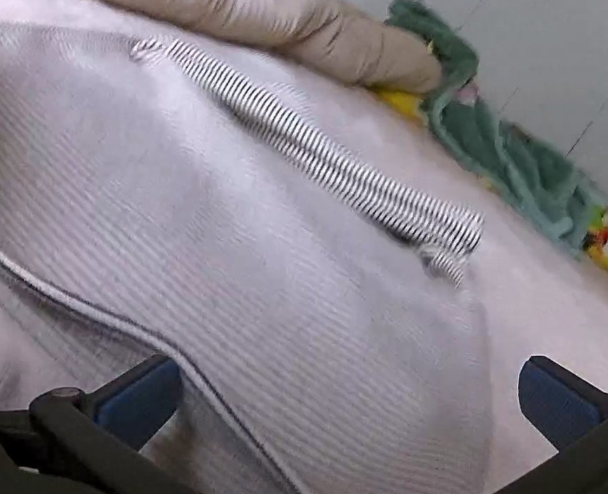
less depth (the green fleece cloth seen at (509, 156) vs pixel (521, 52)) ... The green fleece cloth seen at (509, 156)
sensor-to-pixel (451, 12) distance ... 8 ft
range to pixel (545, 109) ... 8 ft
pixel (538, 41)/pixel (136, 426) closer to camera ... Pixel (136, 426)
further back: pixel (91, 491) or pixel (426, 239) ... Pixel (426, 239)
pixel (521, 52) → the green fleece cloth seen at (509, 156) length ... 5 ft
